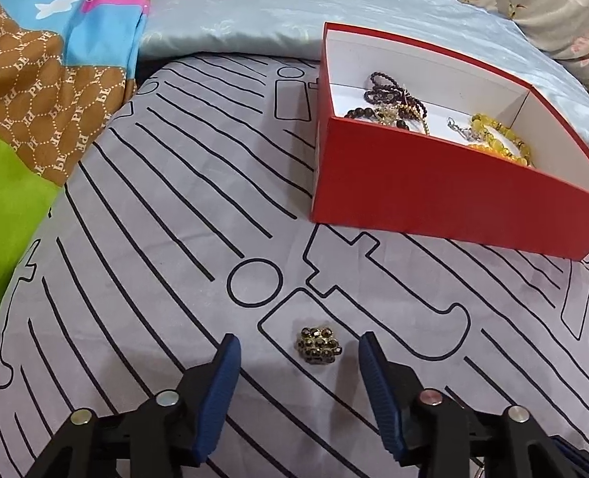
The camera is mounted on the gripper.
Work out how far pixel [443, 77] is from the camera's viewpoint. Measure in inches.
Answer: It's about 10 inches away.
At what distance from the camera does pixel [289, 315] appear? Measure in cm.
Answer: That's 13 centimetres.
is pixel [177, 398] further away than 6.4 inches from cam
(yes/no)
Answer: No
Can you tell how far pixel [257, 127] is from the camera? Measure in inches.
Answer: Looks like 8 inches.
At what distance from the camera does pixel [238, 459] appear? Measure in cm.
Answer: It's 10 centimetres away.
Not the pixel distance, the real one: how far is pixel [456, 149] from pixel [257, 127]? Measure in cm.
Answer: About 14 centimetres, straight-line.
